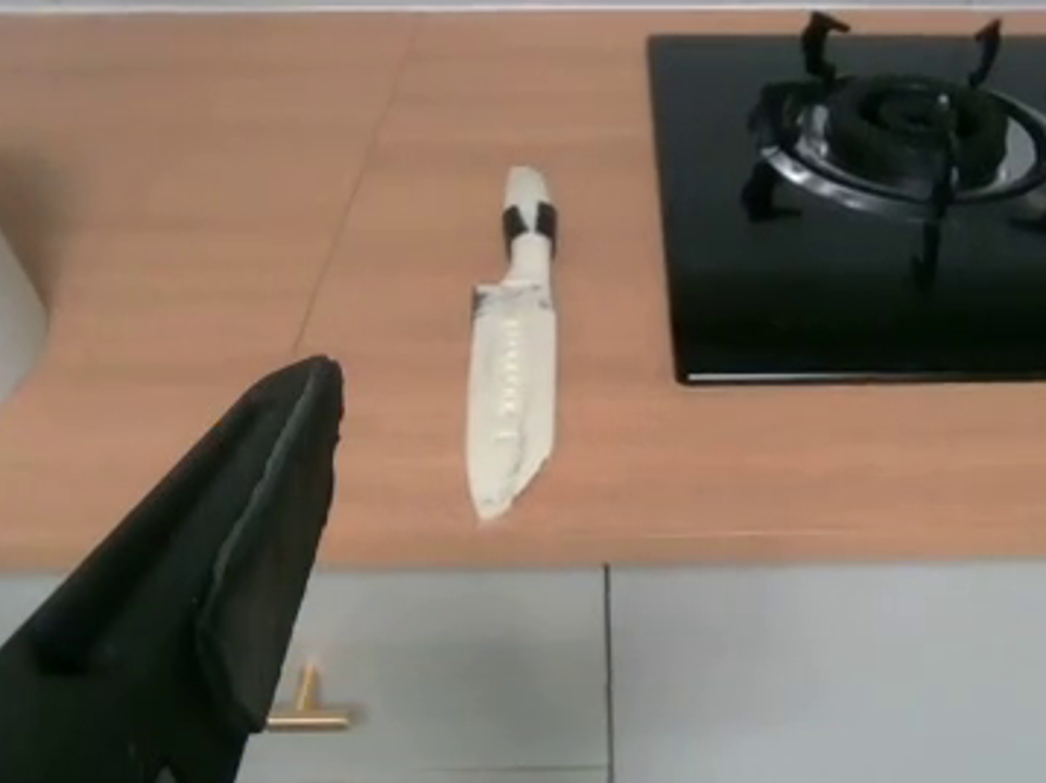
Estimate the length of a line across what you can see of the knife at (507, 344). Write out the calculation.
Physical size ≈ 4.3 cm
Opposite edges: (471, 344), (556, 344)
Apparent size = 556 − 471 = 85 px
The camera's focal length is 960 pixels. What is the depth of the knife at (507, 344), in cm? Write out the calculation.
Distance = focal length × physical size ÷ apparent size = 960 × 4.3 ÷ 85 = 48.6 cm
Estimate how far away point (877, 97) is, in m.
0.664
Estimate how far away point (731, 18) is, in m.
0.812
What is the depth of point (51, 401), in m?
0.459
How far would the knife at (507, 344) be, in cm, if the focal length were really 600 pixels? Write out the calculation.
Distance = focal length × physical size ÷ apparent size = 600 × 4.3 ÷ 85 = 30.4 cm
